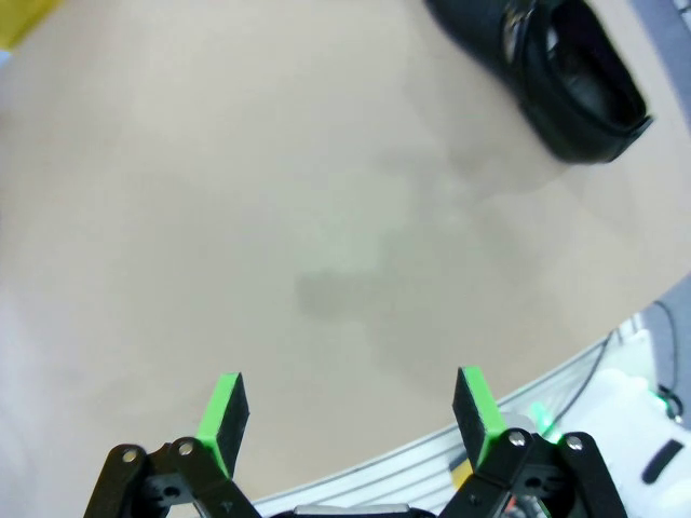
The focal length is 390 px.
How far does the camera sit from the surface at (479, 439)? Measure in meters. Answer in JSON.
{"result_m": 0.100}

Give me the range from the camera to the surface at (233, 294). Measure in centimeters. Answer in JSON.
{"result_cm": 32.0}

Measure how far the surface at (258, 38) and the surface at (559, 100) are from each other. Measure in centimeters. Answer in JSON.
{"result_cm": 24.7}

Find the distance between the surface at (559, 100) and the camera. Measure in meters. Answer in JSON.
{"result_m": 0.227}

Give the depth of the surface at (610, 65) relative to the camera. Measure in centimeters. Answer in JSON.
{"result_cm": 21.7}

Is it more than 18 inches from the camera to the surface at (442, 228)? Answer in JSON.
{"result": false}

